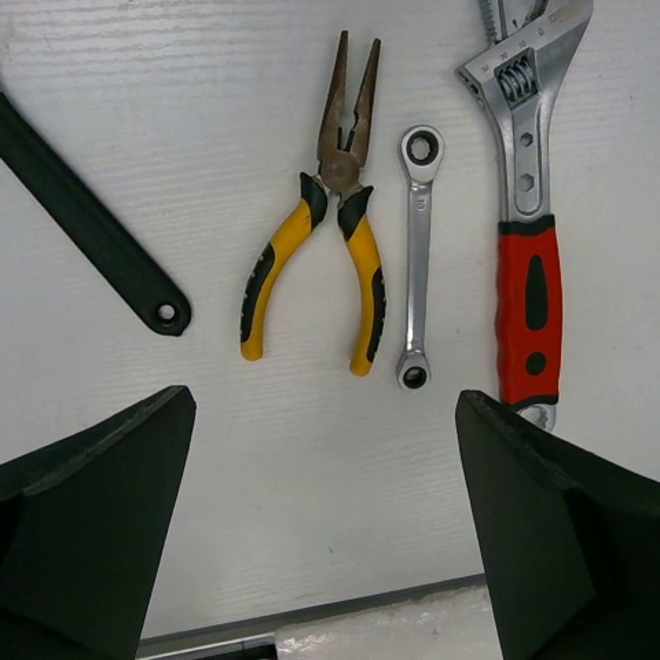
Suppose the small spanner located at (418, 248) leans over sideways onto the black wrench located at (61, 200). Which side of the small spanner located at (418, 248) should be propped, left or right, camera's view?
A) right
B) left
B
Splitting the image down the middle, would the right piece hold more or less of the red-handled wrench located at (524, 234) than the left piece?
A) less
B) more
B
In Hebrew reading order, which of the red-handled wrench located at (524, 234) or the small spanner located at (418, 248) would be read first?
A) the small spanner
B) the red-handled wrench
B
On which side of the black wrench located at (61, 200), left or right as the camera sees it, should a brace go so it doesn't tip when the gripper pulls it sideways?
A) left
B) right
B
